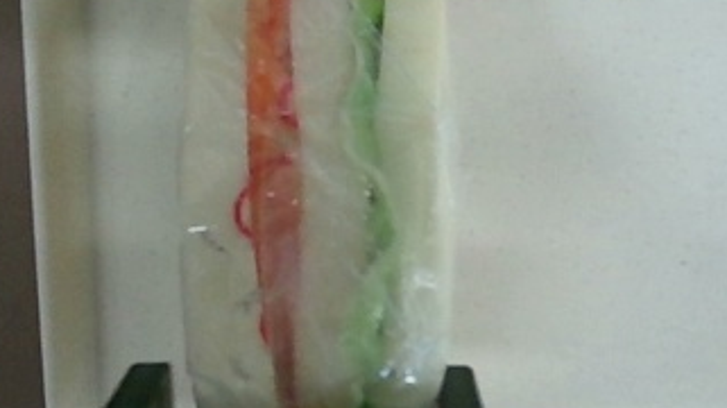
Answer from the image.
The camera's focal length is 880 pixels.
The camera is 20.7 cm above the work surface.
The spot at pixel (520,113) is 0.0 cm above the work surface.
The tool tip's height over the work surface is 6.8 cm.
